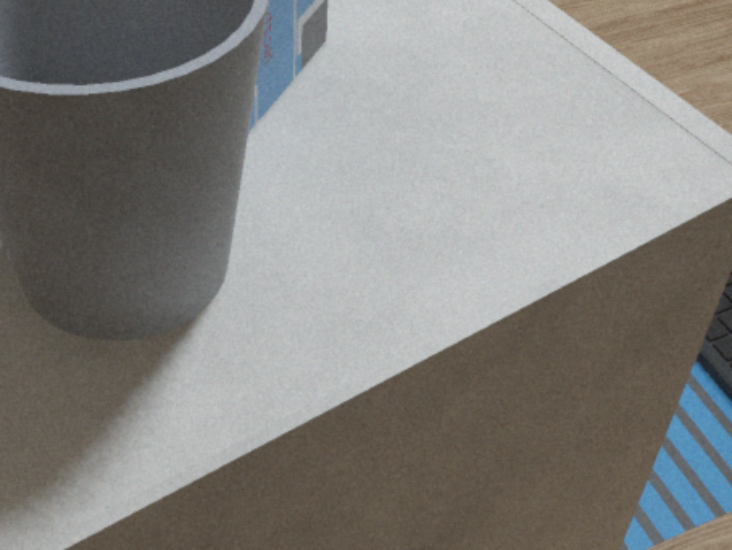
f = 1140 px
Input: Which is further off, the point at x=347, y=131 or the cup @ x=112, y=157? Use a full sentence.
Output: When the point at x=347, y=131 and the cup @ x=112, y=157 are compared by camera distance, the farther is the point at x=347, y=131.
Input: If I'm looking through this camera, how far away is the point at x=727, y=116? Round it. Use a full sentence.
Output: The scene depth at the point at x=727, y=116 is 99cm.
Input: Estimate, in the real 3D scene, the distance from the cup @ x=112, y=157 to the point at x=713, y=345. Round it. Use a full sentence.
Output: The distance separating the cup @ x=112, y=157 and the point at x=713, y=345 is roughly 62cm.
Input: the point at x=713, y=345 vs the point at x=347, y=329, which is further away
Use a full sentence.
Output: Of the pair the point at x=713, y=345 and the point at x=347, y=329, the one farther out is the point at x=713, y=345.
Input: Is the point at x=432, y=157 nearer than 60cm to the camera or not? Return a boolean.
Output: True
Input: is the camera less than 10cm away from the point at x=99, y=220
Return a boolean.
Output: False
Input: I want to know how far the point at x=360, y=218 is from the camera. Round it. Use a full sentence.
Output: The range from the camera to the point at x=360, y=218 is 34cm.
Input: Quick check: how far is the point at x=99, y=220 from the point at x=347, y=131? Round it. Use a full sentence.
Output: Measured in 3D, the distance from the point at x=99, y=220 to the point at x=347, y=131 is 12cm.
